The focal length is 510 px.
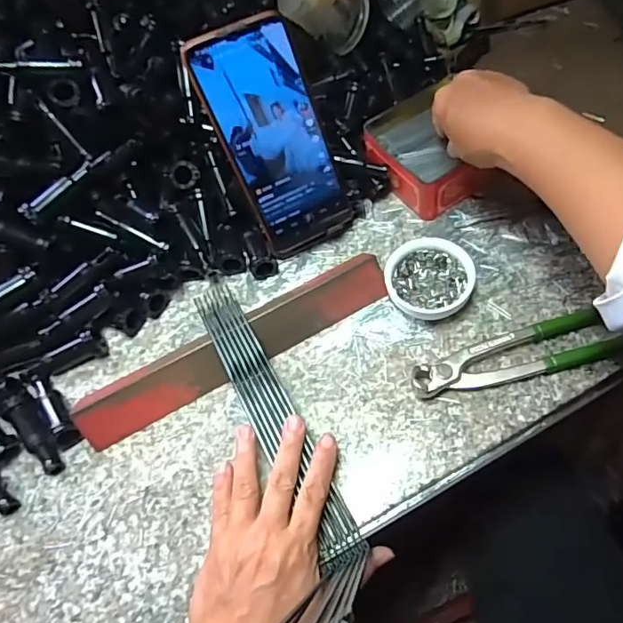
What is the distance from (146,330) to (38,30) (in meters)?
0.276

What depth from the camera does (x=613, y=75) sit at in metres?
0.571

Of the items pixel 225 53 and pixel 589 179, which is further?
pixel 225 53

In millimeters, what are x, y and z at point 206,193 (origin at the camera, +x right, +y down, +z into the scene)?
(-87, -104, 482)

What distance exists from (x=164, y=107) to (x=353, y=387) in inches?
11.77

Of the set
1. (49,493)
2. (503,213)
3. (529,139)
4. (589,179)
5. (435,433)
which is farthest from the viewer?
(503,213)

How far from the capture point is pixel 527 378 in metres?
0.375

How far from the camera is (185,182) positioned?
47.2 centimetres

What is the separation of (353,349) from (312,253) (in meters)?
0.109

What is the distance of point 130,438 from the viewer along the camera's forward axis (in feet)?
1.377

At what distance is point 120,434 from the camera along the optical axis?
421mm

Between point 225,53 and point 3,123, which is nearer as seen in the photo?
point 225,53

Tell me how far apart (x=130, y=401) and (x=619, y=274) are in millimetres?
353

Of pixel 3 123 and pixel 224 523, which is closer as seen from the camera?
pixel 224 523

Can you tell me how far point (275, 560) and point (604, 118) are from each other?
0.556 m

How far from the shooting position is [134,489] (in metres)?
0.398

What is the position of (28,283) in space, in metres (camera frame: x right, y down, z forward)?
(-0.223, -0.021, 0.462)

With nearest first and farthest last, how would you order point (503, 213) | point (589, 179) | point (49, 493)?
point (589, 179) → point (49, 493) → point (503, 213)

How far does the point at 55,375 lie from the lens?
460 mm

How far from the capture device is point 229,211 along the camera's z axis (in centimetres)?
48.2

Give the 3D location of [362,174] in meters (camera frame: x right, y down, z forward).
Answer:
(0.051, -0.123, 0.468)

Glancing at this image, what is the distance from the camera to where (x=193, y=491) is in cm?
38.7

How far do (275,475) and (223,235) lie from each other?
0.753 feet
